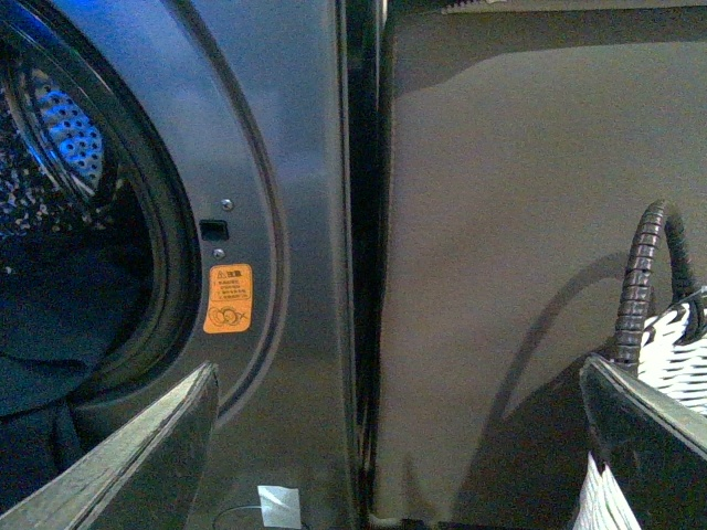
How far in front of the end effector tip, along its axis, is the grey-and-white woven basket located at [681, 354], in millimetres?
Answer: Projected onto the approach axis, the distance from the fingertips to the grey-and-white woven basket located at [681, 354] comes to 144 mm.
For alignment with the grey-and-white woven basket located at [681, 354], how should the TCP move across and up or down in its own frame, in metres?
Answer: To line the gripper up with the grey-and-white woven basket located at [681, 354] in its own frame, it should move 0.205 m right and 0.121 m down.
